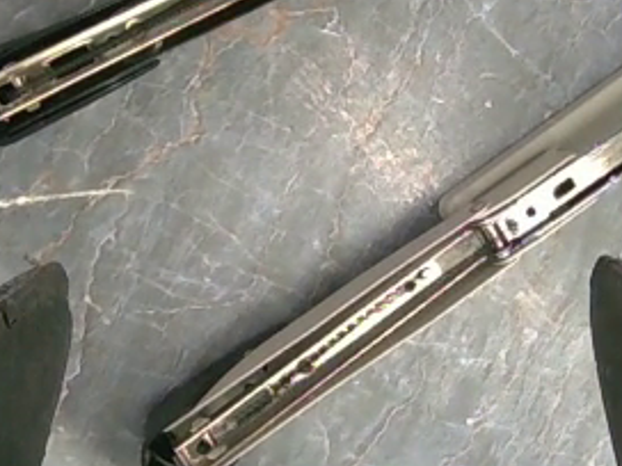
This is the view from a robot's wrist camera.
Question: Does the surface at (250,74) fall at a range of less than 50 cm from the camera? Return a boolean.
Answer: true

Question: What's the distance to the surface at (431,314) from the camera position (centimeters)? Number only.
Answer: 32

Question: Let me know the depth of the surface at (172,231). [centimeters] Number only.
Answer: 31

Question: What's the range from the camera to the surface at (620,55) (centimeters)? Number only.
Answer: 36

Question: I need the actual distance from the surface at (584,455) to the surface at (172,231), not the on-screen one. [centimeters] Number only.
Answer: 19

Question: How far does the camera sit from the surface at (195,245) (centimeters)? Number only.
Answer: 32

